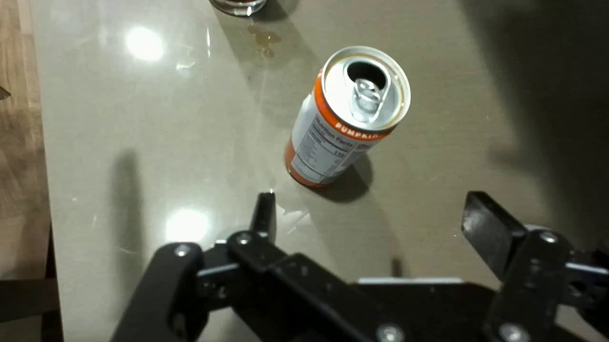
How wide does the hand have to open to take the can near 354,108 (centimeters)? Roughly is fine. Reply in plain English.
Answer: Edge to edge, the can near 354,108 spans 5 cm.
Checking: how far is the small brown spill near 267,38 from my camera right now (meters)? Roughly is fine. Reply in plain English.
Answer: From the viewpoint of this photo, the small brown spill near 267,38 is 0.35 m away.
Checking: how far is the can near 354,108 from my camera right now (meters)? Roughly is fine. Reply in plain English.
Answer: In this image, the depth of the can near 354,108 is roughly 0.20 m.
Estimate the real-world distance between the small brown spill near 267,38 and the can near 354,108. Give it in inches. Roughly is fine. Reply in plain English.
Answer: The estimated distance from the can near 354,108 to the small brown spill near 267,38 is 8 in.
